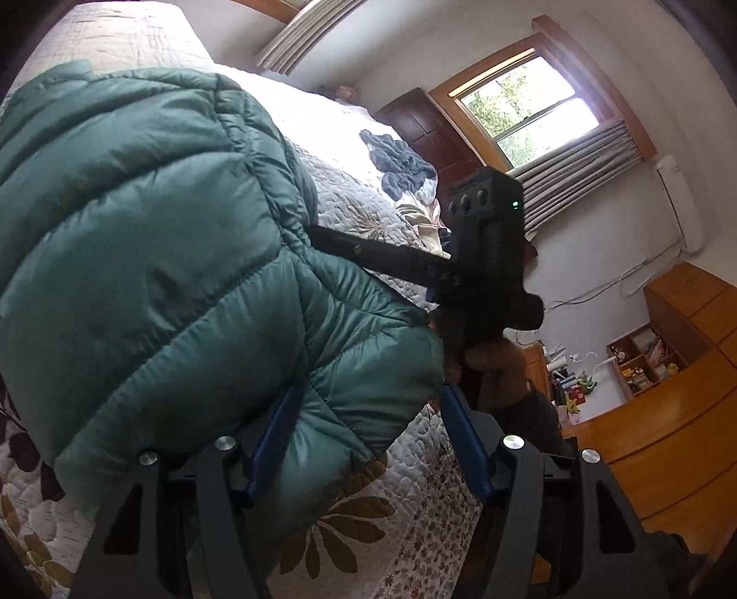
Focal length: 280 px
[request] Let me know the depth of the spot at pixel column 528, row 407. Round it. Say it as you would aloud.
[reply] Seventeen centimetres.
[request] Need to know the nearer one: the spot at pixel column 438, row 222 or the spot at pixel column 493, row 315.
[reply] The spot at pixel column 493, row 315.
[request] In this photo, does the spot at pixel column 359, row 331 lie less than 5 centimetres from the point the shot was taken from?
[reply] No.
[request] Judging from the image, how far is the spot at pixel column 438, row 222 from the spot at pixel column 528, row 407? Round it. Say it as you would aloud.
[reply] One hundred eighty-two centimetres.
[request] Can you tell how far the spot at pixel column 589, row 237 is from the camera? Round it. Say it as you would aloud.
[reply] One hundred seventy-one centimetres.
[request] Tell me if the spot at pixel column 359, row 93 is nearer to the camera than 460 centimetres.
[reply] Yes.
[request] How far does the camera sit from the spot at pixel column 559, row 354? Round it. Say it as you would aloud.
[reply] Two hundred nine centimetres.
